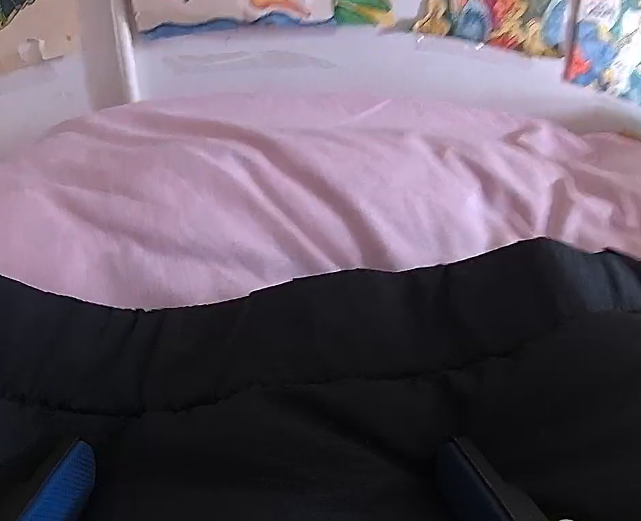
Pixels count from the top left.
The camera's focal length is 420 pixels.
What distance is the spot at (408, 108) from the camera at? Roughly is fine.
Answer:
40 centimeters
How far is the spot at (408, 108) located from the spot at (588, 128)? Roughly is fine.
Answer:
36 centimeters
Roughly how far is the spot at (183, 503) from the spot at (282, 155) in the actual scene? Roughly is fine.
Answer:
22 centimeters
Please identify which of the spot at (289, 98) and the spot at (588, 128) is nearest the camera.
Answer:
the spot at (289, 98)
How far back is the spot at (450, 123) relative to the spot at (183, 503), as seen by the camera? Roughly is fine.
Answer:
30 centimeters
Compute the depth of the spot at (282, 155) in camera coordinates. Roughly is fine.
Answer:
27 centimeters
